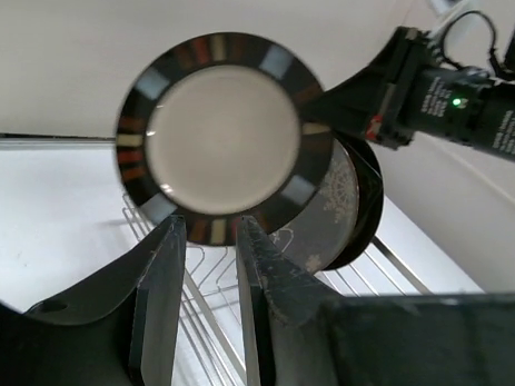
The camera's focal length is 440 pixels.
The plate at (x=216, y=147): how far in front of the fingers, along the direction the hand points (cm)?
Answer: 21.9 cm.
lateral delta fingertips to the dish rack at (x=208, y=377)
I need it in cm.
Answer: 1.3 cm left.
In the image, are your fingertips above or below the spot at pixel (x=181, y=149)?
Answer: Below.
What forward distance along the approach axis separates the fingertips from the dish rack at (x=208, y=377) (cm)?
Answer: 4.8 cm.
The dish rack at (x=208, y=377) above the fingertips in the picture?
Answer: No.
